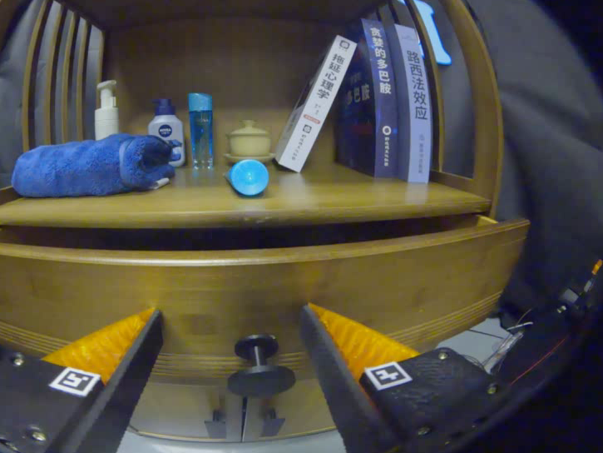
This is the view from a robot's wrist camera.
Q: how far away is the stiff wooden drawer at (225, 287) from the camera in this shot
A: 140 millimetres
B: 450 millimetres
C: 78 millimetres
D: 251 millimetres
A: A
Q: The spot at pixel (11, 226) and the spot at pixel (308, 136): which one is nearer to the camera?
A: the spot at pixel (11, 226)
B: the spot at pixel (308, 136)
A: A
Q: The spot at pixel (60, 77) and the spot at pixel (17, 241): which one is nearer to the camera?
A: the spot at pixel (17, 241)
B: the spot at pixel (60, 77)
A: A
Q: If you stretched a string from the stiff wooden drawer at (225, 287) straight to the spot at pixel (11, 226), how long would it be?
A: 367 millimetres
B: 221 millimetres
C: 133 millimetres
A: B
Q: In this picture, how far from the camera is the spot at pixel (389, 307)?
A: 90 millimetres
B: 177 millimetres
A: B
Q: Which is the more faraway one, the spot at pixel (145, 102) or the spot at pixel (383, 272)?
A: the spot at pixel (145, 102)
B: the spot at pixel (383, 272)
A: A
